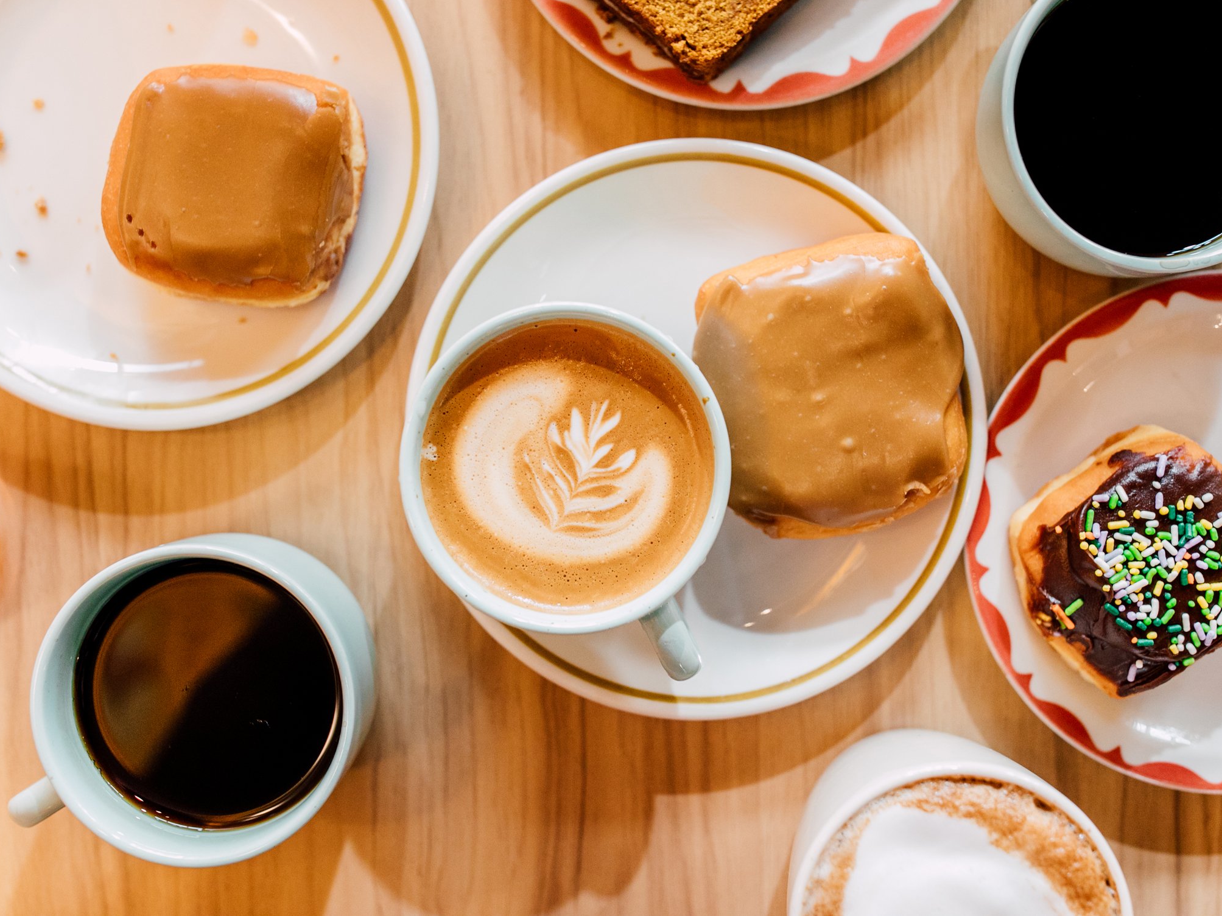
<question>For this image, determine the depth of the latte cup at pixel (571, 622). Report lengths in centimetres.</question>
<answer>30.1</answer>
<question>How far off is the latte cup at pixel (571, 622) from the white plate with gold rim at pixel (654, 280)? Report lengths in centimetres.</question>
<answer>11.6</answer>
<question>Quick one: depth of the second maple bar donut at pixel (836, 386)? Report lengths in centimetres.</question>
<answer>32.2</answer>
<question>what is distance of the cappuccino cup at pixel (568, 473) to the camera
Report lengths in centimetres.</question>
<answer>32.0</answer>
<question>How far from the cappuccino cup at pixel (568, 473) is the second maple bar donut at pixel (836, 386)? Report lengths in centimetres.</question>
<answer>8.5</answer>
